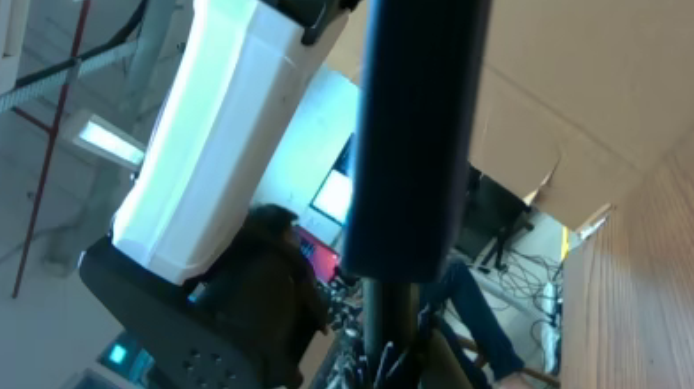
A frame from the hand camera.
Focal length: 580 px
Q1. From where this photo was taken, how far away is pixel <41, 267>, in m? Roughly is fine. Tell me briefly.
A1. From where the picture was taken, pixel <41, 267> is about 5.48 m away.

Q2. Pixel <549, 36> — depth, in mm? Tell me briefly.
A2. Pixel <549, 36> has a depth from the camera of 889 mm.

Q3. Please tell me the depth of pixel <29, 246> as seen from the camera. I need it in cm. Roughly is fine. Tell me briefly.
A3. From the lens, pixel <29, 246> is about 521 cm away.

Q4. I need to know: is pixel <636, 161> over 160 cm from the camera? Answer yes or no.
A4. no

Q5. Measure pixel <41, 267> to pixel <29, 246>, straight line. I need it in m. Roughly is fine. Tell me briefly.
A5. Pixel <29, 246> lies at a distance from pixel <41, 267> of about 0.35 m.

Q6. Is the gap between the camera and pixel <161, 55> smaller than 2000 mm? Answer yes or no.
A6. no

